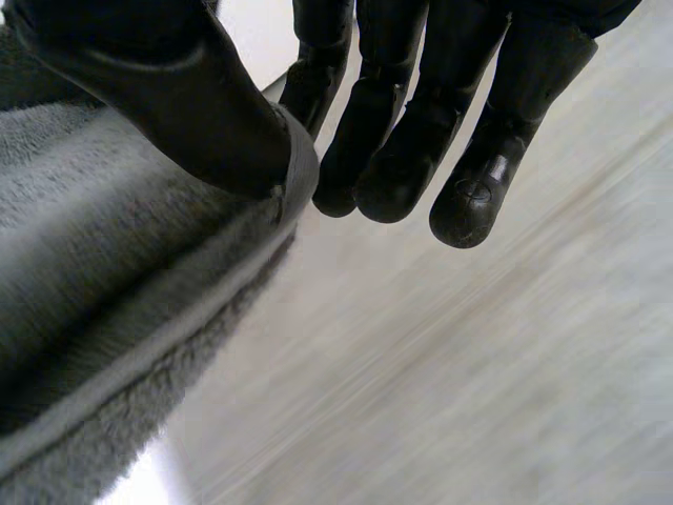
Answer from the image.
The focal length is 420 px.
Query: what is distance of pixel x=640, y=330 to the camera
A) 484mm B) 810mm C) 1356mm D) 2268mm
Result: A) 484mm
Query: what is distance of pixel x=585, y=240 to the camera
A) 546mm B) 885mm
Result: A) 546mm
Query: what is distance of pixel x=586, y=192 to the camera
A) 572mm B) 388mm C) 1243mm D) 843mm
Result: A) 572mm
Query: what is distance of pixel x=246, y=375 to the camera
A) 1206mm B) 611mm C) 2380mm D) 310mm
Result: B) 611mm
